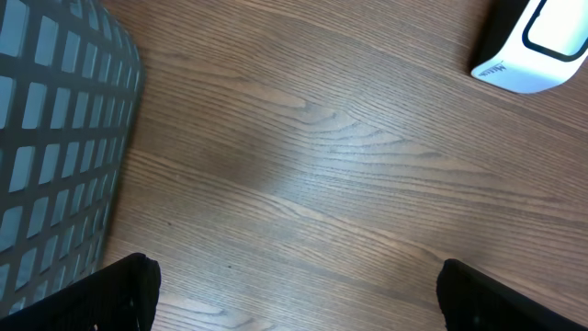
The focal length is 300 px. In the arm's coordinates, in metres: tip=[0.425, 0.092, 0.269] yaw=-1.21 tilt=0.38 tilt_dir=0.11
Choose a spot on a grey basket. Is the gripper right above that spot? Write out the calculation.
Grey basket: at (72, 68)
Where the gripper would land: (272, 173)
Error right in the picture ~ -0.130 m
Error up in the picture ~ 0.085 m
Picture right, in the arm's axes = (cos(yaw), sin(yaw)) = (cos(-1.21), sin(-1.21)) = (0.353, -0.936)
Picture up, in the arm's axes = (-sin(yaw), cos(yaw)) = (0.936, 0.353)
Move = error right * picture right + error up * picture up = -0.130 * (0.353, -0.936) + 0.085 * (0.936, 0.353) = (0.034, 0.152) m
New position = tip + move = (0.425, 0.092) + (0.034, 0.152) = (0.459, 0.244) m
Distance to move = sqrt(0.034**2 + 0.152**2) = 0.156 m
Lined up (within 0.02 m)? 0.156 >= 0.02, so no
